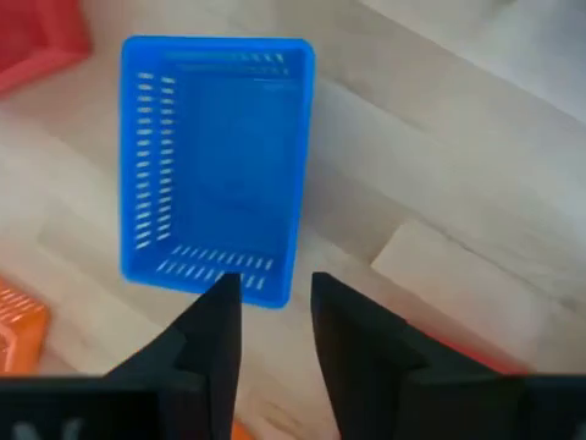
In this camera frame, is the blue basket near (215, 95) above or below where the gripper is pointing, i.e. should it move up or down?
up
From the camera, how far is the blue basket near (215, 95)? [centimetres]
around 27.8 centimetres
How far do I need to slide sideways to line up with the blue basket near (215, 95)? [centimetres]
left 3.0 centimetres
